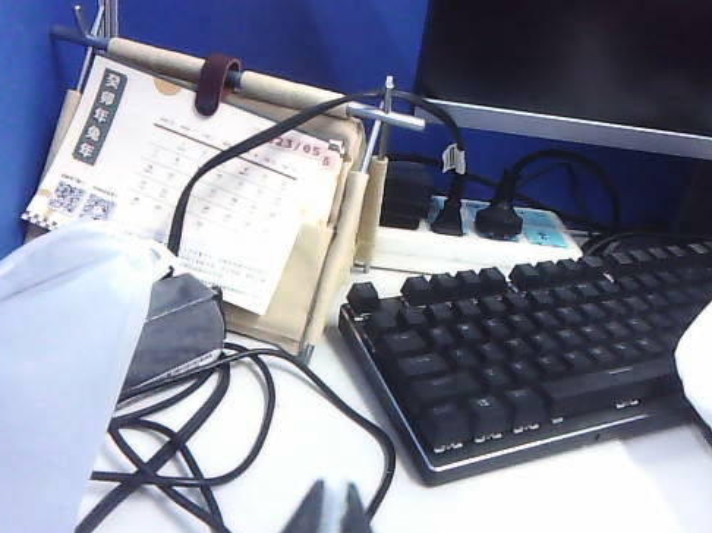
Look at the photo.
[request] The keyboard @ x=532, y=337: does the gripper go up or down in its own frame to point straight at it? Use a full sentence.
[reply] To aim directly at the keyboard @ x=532, y=337, the end effector must shift, in its own frame, down.
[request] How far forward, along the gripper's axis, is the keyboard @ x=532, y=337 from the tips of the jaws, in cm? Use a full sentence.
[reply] Along the tool axis, the keyboard @ x=532, y=337 sits beyond the tool tip by 25.1 centimeters.
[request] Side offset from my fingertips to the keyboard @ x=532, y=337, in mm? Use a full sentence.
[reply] To be in line with the keyboard @ x=532, y=337, the fingertips should slide 86 millimeters to the right.
